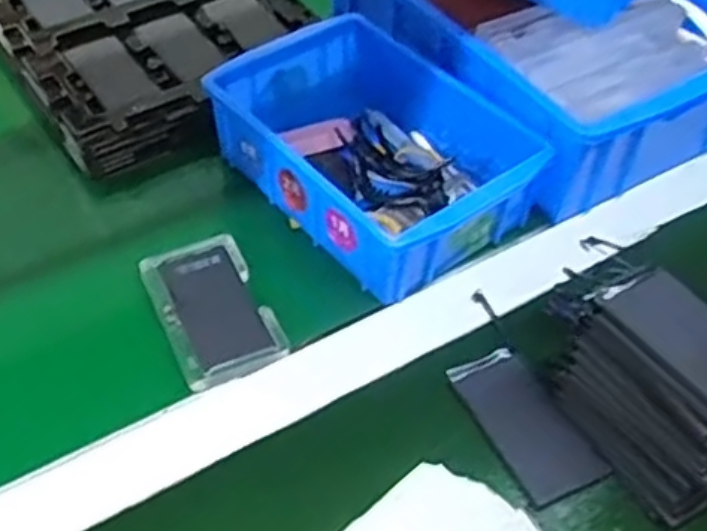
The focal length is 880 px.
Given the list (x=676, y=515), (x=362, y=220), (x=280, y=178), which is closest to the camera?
(x=676, y=515)

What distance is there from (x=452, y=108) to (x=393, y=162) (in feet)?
0.178

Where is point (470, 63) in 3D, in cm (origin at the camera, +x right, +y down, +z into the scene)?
(7.6, -13.3, 58.9)

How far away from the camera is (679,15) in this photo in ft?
2.064

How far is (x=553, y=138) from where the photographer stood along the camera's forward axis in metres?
0.538

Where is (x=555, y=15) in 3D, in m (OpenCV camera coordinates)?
(0.136, -0.169, 0.610)

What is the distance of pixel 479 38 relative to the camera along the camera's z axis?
22.52 inches

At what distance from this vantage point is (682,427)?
41.7cm

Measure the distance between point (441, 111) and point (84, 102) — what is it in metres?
0.249

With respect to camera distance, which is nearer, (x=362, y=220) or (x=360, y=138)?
(x=362, y=220)

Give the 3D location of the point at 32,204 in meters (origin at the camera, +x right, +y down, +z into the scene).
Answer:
(-0.218, -0.042, 0.587)

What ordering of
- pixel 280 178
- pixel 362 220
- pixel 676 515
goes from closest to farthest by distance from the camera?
pixel 676 515
pixel 362 220
pixel 280 178

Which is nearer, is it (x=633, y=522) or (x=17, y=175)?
(x=633, y=522)

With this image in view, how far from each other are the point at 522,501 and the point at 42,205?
14.29 inches

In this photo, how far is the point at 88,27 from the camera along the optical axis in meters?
0.663

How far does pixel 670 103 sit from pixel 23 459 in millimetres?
477

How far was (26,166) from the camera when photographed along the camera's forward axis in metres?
0.594

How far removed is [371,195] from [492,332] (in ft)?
0.421

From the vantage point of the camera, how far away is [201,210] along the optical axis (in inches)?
24.21

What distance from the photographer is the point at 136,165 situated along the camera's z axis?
2.016ft

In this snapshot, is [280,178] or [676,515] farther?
[280,178]

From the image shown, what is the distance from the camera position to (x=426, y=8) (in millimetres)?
599

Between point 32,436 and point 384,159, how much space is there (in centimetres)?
30.2
